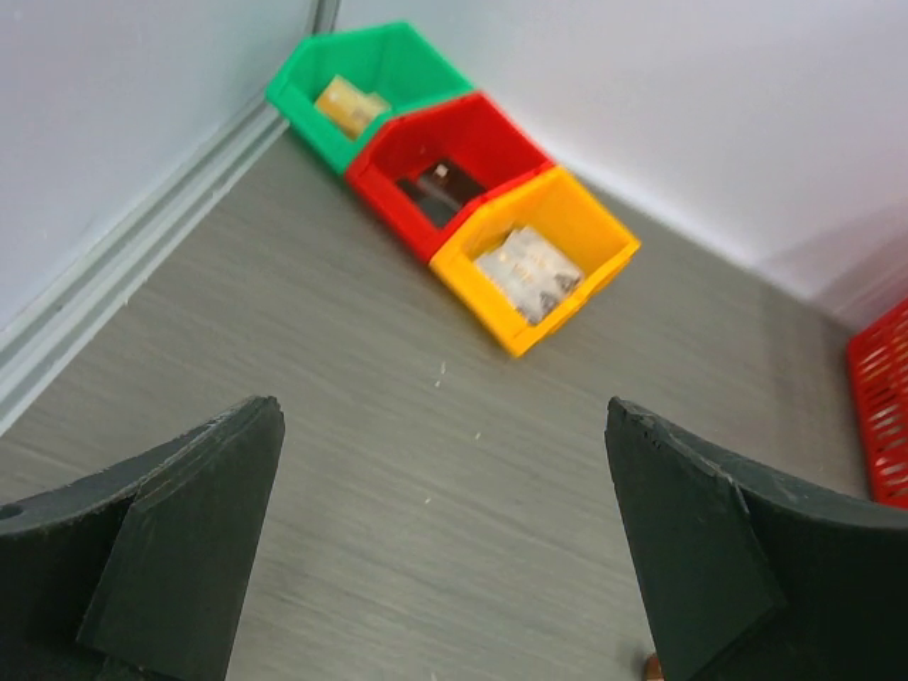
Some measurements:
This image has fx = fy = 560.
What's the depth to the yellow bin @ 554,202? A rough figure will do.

That's 58 cm.

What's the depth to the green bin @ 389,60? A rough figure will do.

That's 61 cm.

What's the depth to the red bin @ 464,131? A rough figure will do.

That's 61 cm.

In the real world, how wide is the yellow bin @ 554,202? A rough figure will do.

Looks like 12 cm.

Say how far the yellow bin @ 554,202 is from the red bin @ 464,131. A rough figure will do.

Somewhere around 13 cm.

